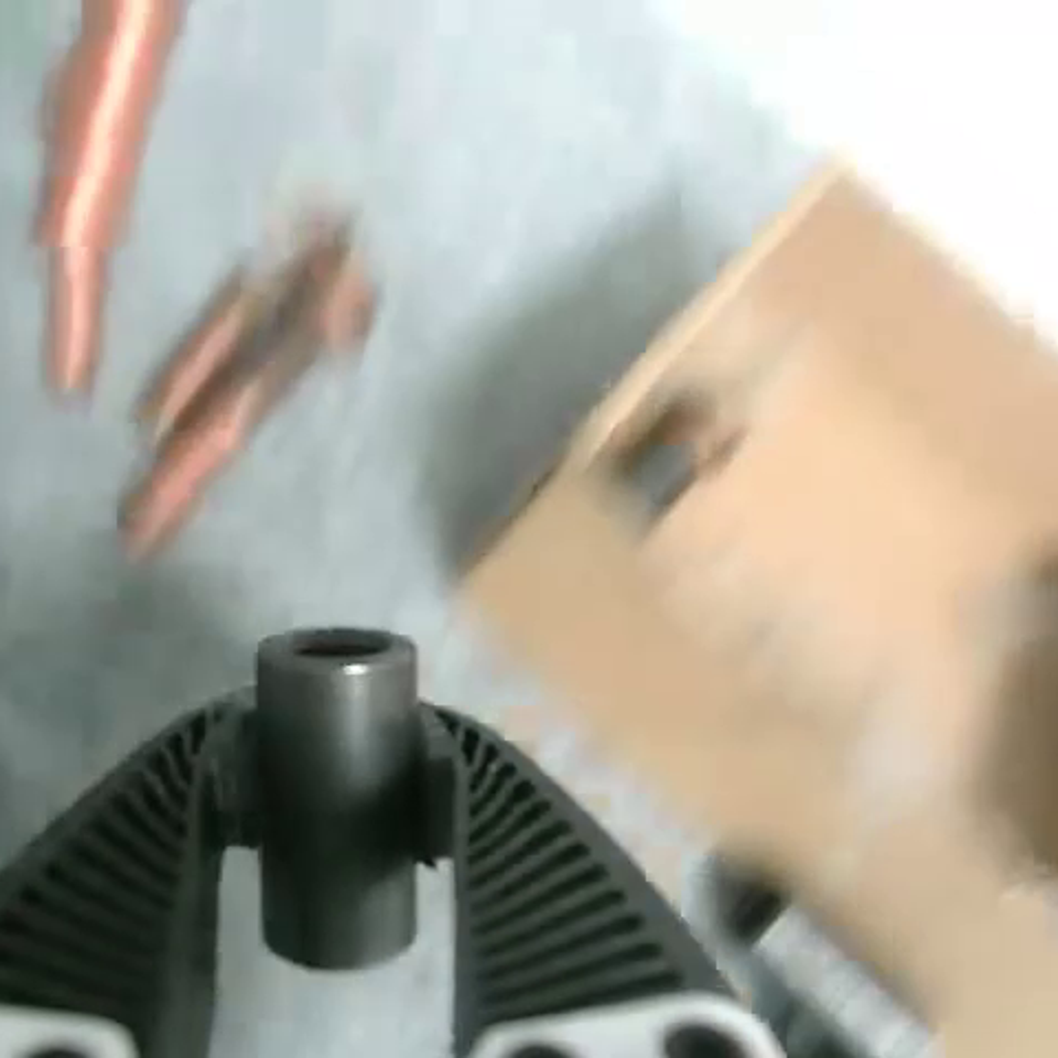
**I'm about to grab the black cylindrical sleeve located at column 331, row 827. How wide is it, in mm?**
18 mm

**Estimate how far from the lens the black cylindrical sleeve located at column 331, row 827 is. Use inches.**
4.4 in

